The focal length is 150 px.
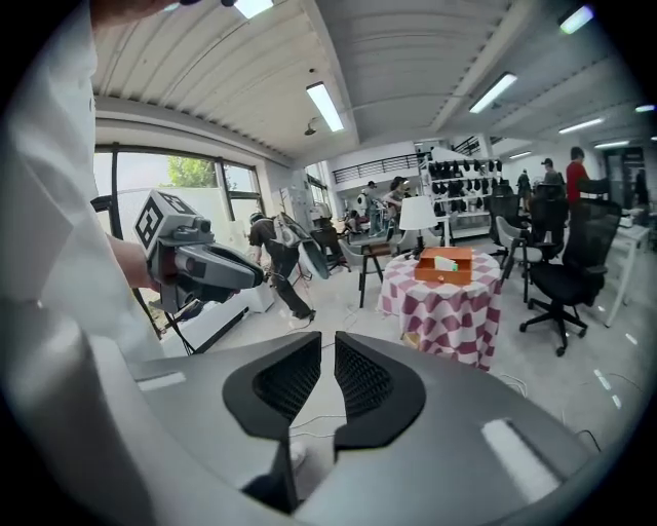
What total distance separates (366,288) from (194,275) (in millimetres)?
2130

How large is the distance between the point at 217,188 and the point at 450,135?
16.834 feet

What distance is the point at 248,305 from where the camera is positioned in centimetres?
213.4

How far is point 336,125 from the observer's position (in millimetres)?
2051

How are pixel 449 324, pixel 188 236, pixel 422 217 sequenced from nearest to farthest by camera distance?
pixel 188 236 < pixel 449 324 < pixel 422 217

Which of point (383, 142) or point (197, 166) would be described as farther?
point (383, 142)

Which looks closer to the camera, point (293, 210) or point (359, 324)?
point (359, 324)

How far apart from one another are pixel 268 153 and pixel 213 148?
134.4cm

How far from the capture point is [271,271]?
1.64 m

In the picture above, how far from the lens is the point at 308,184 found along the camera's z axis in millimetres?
4619

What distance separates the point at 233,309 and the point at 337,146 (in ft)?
13.39

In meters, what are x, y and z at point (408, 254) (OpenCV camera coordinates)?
(0.504, -0.021, 0.933)

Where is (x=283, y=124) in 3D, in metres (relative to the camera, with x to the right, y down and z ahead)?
(-0.812, -2.371, 2.215)

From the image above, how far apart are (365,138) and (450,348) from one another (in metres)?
4.20

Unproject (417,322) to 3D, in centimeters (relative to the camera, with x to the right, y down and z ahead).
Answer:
(39.7, 29.2, 61.8)

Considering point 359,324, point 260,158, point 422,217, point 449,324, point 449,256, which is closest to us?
point 449,324

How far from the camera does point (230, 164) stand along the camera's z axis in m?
2.38

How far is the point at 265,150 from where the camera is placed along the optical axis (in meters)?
2.77

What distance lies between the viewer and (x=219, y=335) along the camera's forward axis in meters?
1.63

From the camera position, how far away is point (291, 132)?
8.237 feet

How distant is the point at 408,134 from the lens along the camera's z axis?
112.52 inches

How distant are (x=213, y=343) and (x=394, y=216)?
132.46 inches

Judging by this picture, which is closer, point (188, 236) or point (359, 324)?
point (188, 236)
